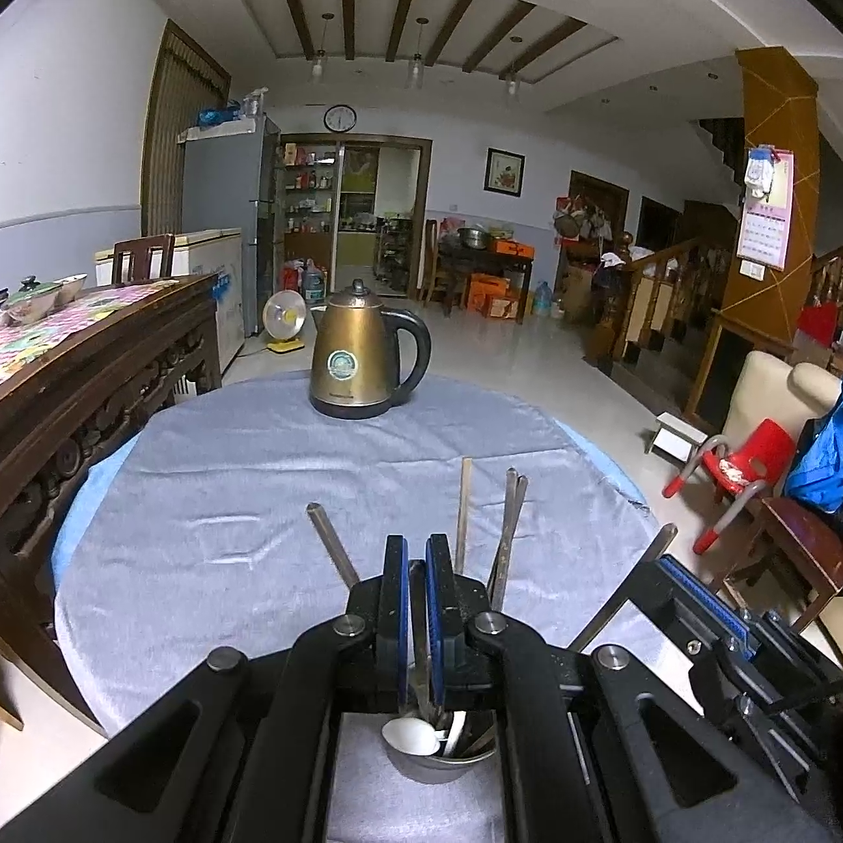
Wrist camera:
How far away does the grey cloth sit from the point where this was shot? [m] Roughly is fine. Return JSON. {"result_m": 0.50}
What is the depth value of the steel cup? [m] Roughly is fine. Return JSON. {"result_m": 0.19}
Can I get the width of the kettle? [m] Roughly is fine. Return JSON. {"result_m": 0.20}
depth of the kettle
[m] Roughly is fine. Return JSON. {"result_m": 0.66}
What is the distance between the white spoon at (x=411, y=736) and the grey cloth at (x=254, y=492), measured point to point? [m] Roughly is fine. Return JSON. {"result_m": 0.40}
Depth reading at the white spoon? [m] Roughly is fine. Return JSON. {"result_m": 0.18}
